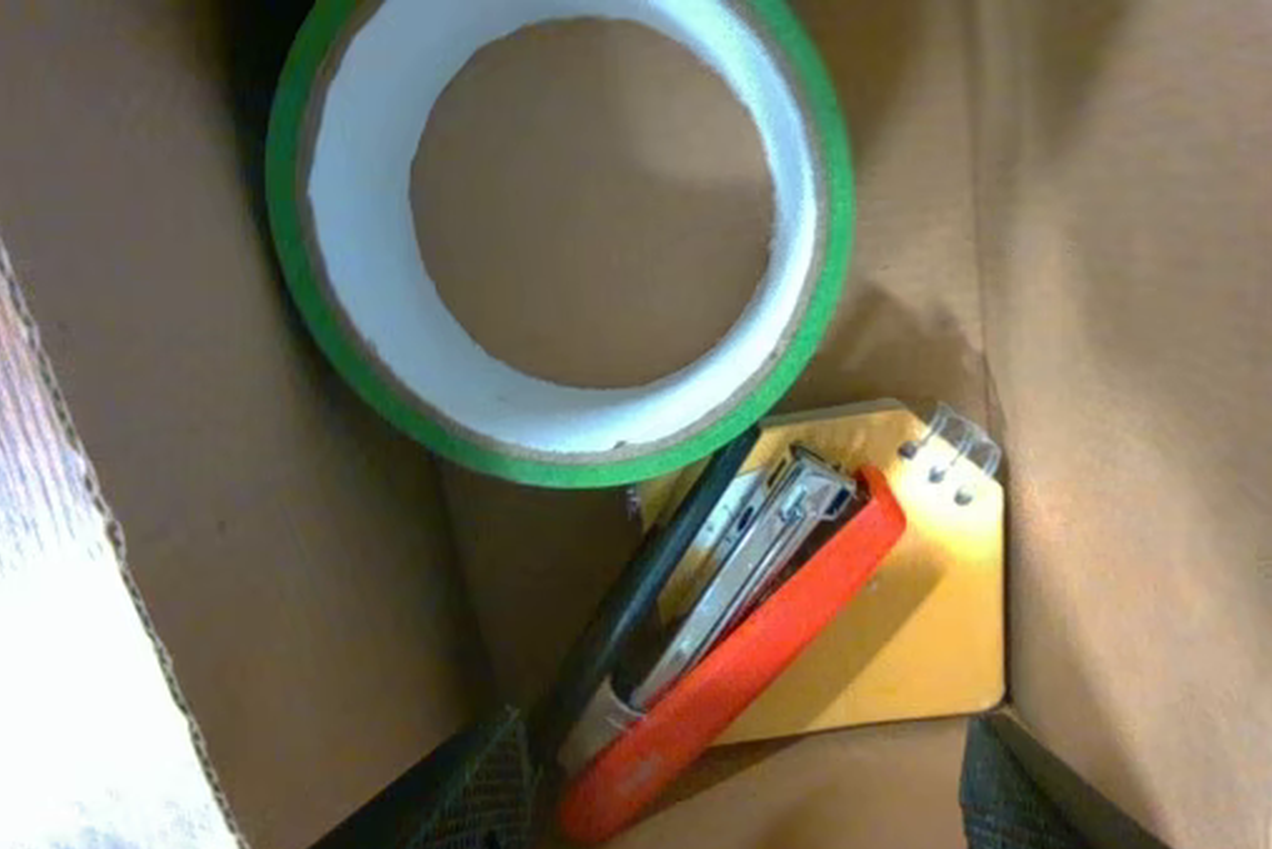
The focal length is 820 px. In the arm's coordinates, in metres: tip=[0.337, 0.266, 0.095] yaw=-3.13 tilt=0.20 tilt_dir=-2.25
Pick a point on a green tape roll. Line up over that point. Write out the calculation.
Green tape roll: pixel (542, 434)
Going straight down, the gripper lands at: (705, 526)
Error right in the picture ≈ -0.030 m
Error up in the picture ≈ 0.022 m
Picture right, in the arm's axes = (cos(yaw), sin(yaw)) = (cos(-3.13), sin(-3.13)) = (-1.000, -0.012)
Picture up, in the arm's axes = (-sin(yaw), cos(yaw)) = (0.012, -1.000)
Move = error right × picture right + error up × picture up = -0.030 × (-1.000, -0.012) + 0.022 × (0.012, -1.000) = (0.030, -0.022) m
New position = tip + move = (0.337, 0.266) + (0.030, -0.022) = (0.367, 0.244) m
Distance to move = √(0.030² + (-0.022)²) = 0.037 m
Lined up to begin with (within 0.02 m)? 0.037 ≥ 0.02, so no
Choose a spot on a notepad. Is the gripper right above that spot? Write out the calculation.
Notepad: pixel (902, 662)
Going straight down, the gripper lands at: (705, 526)
Error right in the picture ≈ 0.047 m
Error up in the picture ≈ -0.043 m
Picture right, in the arm's axes = (cos(yaw), sin(yaw)) = (cos(-3.13), sin(-3.13)) = (-1.000, -0.012)
Picture up, in the arm's axes = (-sin(yaw), cos(yaw)) = (0.012, -1.000)
Move = error right × picture right + error up × picture up = 0.047 × (-1.000, -0.012) + (-0.043) × (0.012, -1.000) = (-0.048, 0.042) m
New position = tip + move = (0.337, 0.266) + (-0.048, 0.042) = (0.289, 0.308) m
Distance to move = √((-0.048)² + 0.042²) = 0.064 m
Lined up (within 0.02 m)? 0.064 ≥ 0.02, so no
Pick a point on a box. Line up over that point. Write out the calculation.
Box: pixel (1203, 264)
Going straight down, the gripper lands at: (705, 526)
Error right in the picture ≈ 0.065 m
Error up in the picture ≈ 0.053 m
Picture right, in the arm's axes = (cos(yaw), sin(yaw)) = (cos(-3.13), sin(-3.13)) = (-1.000, -0.012)
Picture up, in the arm's axes = (-sin(yaw), cos(yaw)) = (0.012, -1.000)
Move = error right × picture right + error up × picture up = 0.065 × (-1.000, -0.012) + 0.053 × (0.012, -1.000) = (-0.064, -0.054) m
New position = tip + move = (0.337, 0.266) + (-0.064, -0.054) = (0.273, 0.212) m
Distance to move = √((-0.064)² + (-0.054)²) = 0.084 m
Lined up to begin with (within 0.02 m)? 0.084 ≥ 0.02, so no
